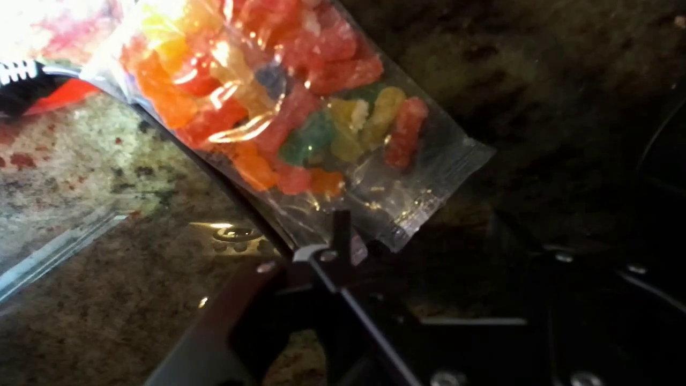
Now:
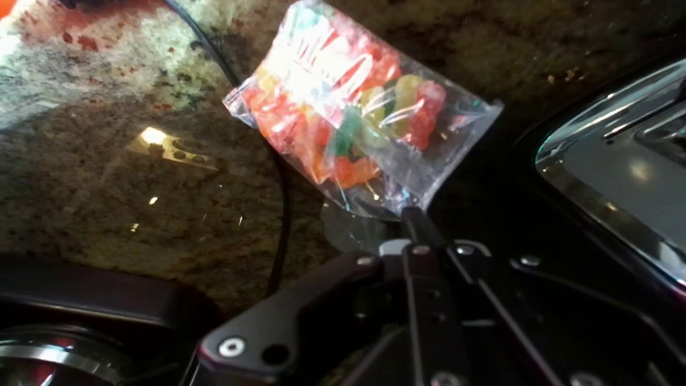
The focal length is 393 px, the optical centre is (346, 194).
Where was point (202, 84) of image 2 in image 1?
[169, 174]
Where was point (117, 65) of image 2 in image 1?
[62, 178]
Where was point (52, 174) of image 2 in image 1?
[33, 326]
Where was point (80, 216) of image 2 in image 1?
[79, 369]
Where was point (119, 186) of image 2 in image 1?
[110, 324]
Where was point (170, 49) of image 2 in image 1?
[117, 140]
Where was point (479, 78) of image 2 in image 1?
[556, 56]
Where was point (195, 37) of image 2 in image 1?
[140, 116]
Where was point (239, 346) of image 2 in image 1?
on the gripper
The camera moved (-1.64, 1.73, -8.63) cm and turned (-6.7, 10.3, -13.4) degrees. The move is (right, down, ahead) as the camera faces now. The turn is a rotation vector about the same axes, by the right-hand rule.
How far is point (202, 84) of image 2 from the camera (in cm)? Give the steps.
Same point in image 1: (169, 174)
Lens distortion: small
Corrected for the turn = (169, 174) rotated by (6.7, -10.3, 13.4) degrees = (88, 68)
Disparity in x = 88 - 202 = -114 px
Pixels from centre = 88 - 346 = -258 px
Depth = (focal length × move right - pixels from centre × move ahead) / disparity = (393 × (-1.64) - (-258) × (-8.63)) / (-114) = (-644.52 - 2226.54) / (-114) = -2871.06 / (-114) = 25.2 cm
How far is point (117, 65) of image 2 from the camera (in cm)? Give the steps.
Same point in image 1: (62, 178)
Lens distortion: small
Corrected for the turn = (62, 178) rotated by (6.7, -10.3, 13.4) degrees = (-51, 37)
Disparity in x = -51 - 117 = -168 px
Pixels from centre = -51 - 346 = -397 px
Depth = (focal length × move right - pixels from centre × move ahead) / disparity = (393 × (-1.64) - (-397) × (-8.63)) / (-168) = (-644.52 - 3426.11) / (-168) = -4070.63 / (-168) = 24.2 cm
